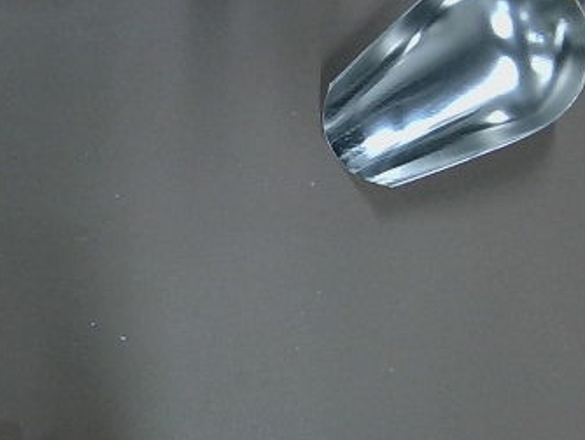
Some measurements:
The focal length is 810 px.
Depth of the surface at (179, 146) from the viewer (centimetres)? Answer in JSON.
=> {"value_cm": 47.1}
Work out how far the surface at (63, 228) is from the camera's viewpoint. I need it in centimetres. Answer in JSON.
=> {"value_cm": 46.1}
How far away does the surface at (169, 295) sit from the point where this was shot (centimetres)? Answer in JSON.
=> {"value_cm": 46.8}
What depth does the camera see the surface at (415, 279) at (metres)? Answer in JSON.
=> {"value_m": 0.487}
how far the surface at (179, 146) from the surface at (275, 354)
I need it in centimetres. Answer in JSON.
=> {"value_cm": 13.4}
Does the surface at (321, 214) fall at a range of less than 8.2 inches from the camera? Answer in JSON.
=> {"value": false}
